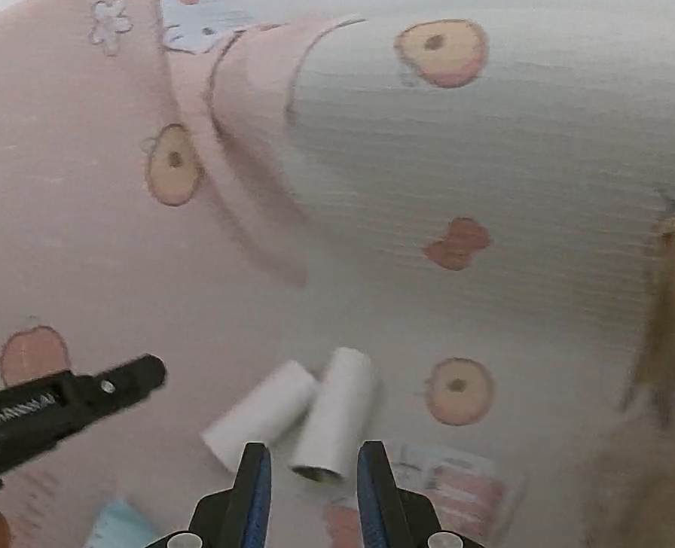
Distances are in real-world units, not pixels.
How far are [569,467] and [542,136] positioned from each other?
8.38 inches

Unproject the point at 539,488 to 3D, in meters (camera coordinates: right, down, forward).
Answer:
(0.138, 0.138, 0.263)

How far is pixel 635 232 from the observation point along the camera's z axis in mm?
256

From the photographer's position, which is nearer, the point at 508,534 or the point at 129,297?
the point at 508,534

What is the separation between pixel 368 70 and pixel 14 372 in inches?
14.26

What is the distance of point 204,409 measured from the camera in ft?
1.26

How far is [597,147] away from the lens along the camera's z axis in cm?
23.4

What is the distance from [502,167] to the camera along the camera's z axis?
0.834 ft

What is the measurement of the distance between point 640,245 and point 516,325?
112mm

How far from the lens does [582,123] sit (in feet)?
0.75

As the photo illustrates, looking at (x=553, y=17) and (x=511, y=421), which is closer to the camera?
(x=553, y=17)

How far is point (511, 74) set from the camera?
22.6 centimetres

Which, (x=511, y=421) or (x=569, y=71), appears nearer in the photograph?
(x=569, y=71)

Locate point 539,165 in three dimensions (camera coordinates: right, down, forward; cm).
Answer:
(11.8, -6.6, 24.8)

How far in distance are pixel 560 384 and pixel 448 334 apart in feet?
0.31

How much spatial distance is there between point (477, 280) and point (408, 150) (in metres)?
0.10

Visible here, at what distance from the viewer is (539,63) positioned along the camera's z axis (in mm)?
220

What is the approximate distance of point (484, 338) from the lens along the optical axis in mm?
338

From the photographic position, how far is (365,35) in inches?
9.74

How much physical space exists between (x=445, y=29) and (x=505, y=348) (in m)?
0.23

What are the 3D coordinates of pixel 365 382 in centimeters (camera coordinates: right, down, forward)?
(2.3, 8.5, 36.0)
